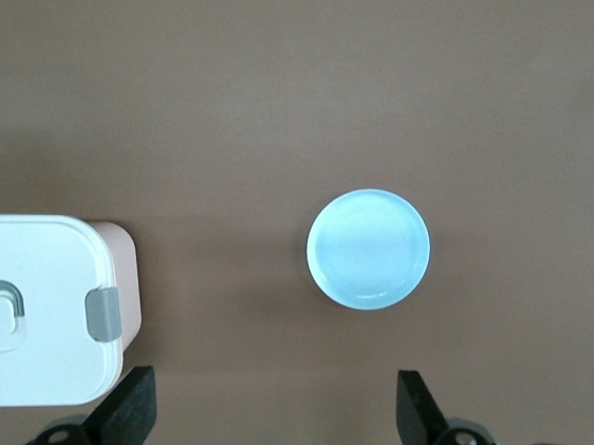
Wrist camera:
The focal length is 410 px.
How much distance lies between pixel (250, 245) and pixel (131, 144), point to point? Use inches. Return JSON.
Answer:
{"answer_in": 9}
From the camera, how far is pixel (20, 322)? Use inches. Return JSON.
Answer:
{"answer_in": 20}
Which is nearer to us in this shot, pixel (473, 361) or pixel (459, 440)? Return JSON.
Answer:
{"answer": "pixel (459, 440)"}
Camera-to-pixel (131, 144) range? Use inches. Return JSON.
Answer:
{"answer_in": 25}
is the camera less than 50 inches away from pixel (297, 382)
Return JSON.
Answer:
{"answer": true}
